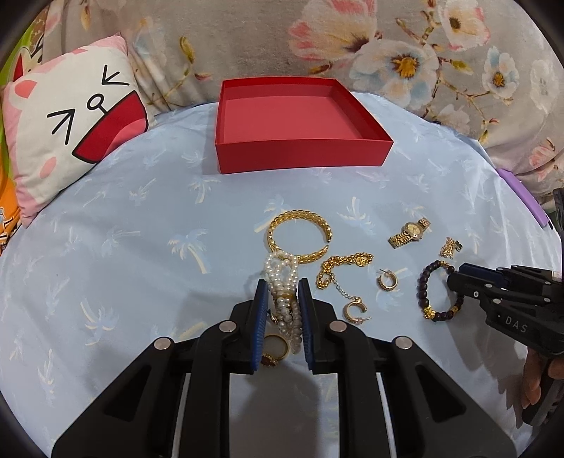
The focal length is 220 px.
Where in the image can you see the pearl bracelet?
(283,287)

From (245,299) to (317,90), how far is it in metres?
0.446

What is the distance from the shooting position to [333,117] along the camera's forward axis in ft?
1.211

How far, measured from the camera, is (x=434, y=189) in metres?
0.271

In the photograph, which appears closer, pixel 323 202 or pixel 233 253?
pixel 233 253

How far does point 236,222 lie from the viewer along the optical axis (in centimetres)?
20.6

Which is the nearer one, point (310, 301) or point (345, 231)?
point (310, 301)

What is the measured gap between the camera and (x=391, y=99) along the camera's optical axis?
404mm

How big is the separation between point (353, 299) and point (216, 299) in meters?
0.103

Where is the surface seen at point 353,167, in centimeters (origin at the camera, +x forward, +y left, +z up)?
(29.3, -10.2, 8.9)

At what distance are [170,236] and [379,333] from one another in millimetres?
199

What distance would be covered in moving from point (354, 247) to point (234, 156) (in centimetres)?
17.0

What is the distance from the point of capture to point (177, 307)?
14.2cm

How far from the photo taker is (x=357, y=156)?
277 mm

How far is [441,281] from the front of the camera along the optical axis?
16.5 centimetres

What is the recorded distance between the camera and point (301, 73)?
1.261 feet

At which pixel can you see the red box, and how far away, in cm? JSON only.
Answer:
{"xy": [299, 125], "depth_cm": 34.4}

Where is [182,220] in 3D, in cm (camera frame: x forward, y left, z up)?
(20.5, 10.2, 0.9)

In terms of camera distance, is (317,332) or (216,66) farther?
(216,66)
